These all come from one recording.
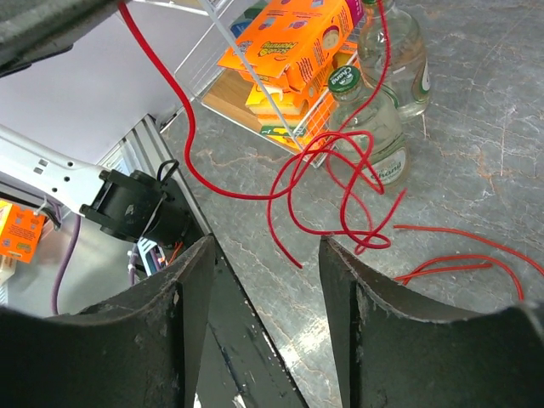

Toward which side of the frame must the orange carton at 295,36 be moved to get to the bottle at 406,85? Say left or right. right
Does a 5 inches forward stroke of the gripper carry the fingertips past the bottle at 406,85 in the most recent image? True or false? false
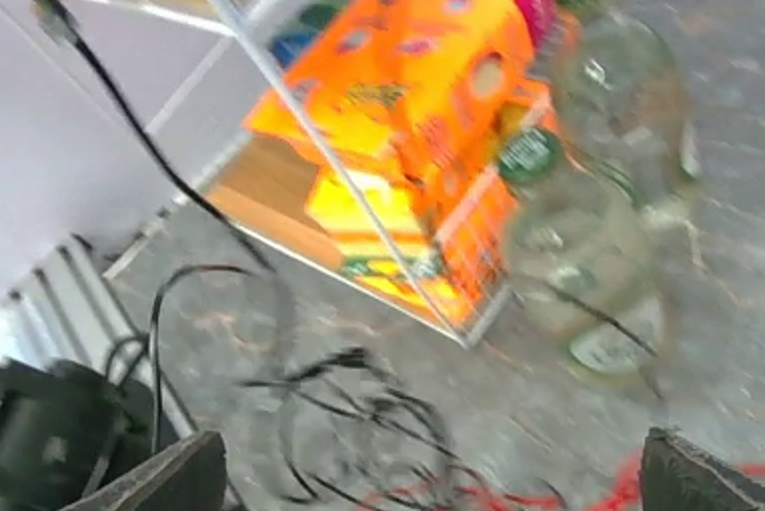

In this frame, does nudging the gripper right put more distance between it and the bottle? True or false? false
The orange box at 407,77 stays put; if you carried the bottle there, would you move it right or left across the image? left
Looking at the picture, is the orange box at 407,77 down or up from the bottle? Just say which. up
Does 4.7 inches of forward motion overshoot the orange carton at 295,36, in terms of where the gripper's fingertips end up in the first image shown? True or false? false
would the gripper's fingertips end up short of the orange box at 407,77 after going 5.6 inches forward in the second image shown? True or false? true
